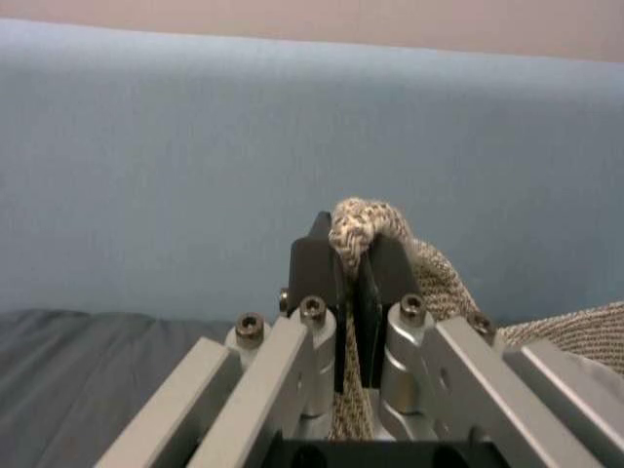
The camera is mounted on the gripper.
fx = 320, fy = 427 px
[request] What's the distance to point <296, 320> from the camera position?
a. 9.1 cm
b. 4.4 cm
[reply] a
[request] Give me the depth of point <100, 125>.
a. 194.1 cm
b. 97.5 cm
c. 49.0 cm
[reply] c
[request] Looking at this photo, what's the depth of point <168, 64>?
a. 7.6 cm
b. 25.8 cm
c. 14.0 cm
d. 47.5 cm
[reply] d
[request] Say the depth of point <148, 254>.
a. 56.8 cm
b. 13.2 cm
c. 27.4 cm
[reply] a
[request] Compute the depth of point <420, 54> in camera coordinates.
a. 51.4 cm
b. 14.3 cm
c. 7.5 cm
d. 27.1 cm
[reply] a
